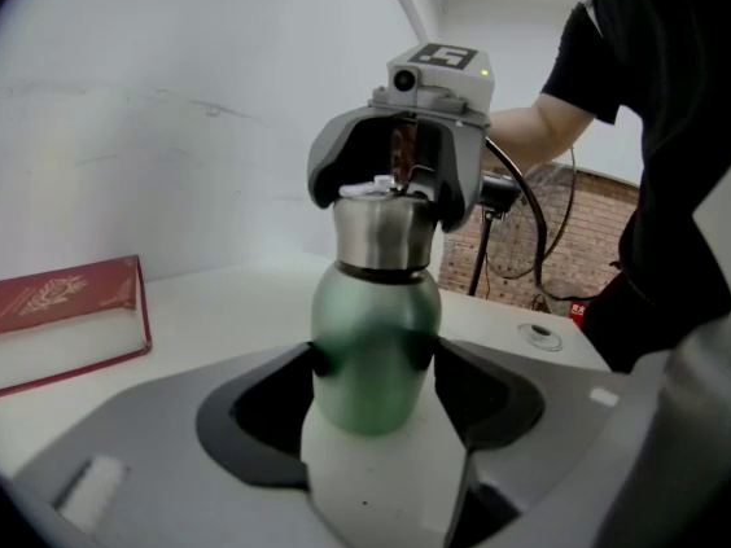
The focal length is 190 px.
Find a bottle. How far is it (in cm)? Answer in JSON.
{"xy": [375, 314], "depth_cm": 9.0}
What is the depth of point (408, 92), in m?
0.126
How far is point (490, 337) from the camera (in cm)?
20.2
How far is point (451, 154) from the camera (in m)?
0.089
